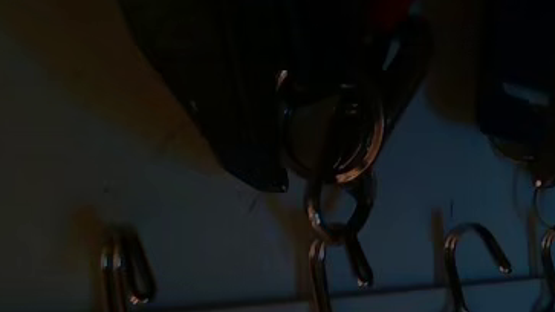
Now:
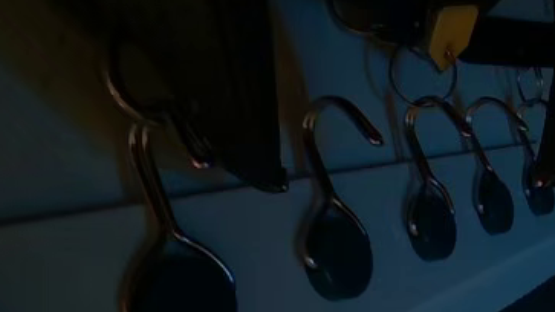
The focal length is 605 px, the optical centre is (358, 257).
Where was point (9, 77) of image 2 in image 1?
[234, 200]
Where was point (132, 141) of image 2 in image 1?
[312, 253]
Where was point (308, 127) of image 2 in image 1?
[449, 247]
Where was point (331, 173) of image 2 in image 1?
[464, 285]
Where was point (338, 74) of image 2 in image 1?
[486, 199]
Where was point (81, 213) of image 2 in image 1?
[264, 305]
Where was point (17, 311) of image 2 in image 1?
out of view
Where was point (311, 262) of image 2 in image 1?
out of view
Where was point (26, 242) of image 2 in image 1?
out of view
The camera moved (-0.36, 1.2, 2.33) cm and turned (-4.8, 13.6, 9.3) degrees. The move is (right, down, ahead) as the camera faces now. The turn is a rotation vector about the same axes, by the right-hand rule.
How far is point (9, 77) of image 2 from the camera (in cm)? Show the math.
In image 1: (234, 200)
Lens distortion: small
Without the rotation = (234, 200) rotated by (4.8, -13.6, -9.3) degrees = (59, 177)
Parallax in y = 177 - 77 = 100 px
Pixels from centre = 177 - 257 = -80 px
Depth = (focal length * move down - pixels from centre * move ahead) / parallax = (605 * 1.2 - (-80) * 2.33) / 100 = (726 - (-186.4)) / 100 = 912.4 / 100 = 9.1 cm
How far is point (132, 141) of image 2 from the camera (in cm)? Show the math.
In image 1: (312, 253)
Lens distortion: small
Without the rotation = (312, 253) rotated by (4.8, -13.6, -9.3) degrees = (158, 221)
Parallax in y = 221 - 141 = 80 px
Pixels from centre = 221 - 257 = -36 px
Depth = (focal length * move down - pixels from centre * move ahead) / parallax = (605 * 1.2 - (-36) * 2.33) / 80 = (726 - (-83.88)) / 80 = 809.88 / 80 = 10.1 cm
